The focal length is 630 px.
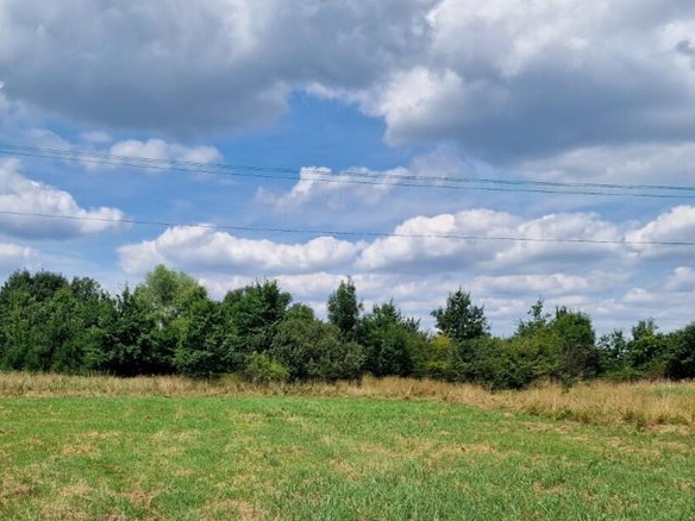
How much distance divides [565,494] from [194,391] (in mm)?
24368

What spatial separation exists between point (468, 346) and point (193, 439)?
26802 mm

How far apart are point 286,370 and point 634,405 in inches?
766

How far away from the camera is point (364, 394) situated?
32.1 m

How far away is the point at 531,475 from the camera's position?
11.0m

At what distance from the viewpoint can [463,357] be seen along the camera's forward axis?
38.7m

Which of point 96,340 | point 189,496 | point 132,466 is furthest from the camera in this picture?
point 96,340

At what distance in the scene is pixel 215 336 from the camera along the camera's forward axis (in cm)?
3741

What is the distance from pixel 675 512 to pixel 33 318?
143ft

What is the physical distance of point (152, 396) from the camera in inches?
1104

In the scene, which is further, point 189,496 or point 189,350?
point 189,350

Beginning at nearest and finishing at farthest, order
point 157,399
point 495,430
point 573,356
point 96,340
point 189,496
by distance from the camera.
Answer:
point 189,496, point 495,430, point 157,399, point 96,340, point 573,356

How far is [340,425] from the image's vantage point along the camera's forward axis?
18325mm

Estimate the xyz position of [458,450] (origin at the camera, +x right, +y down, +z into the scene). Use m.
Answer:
(2.39, 4.21, 14.03)

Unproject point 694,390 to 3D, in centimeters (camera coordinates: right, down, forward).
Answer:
(1469, 583, 2955)

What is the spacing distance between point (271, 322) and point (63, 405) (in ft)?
68.0

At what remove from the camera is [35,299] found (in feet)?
180

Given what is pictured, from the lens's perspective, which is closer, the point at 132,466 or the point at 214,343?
the point at 132,466

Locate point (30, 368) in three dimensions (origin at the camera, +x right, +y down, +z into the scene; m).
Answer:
(-19.99, 6.76, 36.86)

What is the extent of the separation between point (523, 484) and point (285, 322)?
2888 centimetres

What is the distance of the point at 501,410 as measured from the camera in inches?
974

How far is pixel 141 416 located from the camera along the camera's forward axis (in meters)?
18.7

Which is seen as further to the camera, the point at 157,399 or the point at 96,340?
the point at 96,340
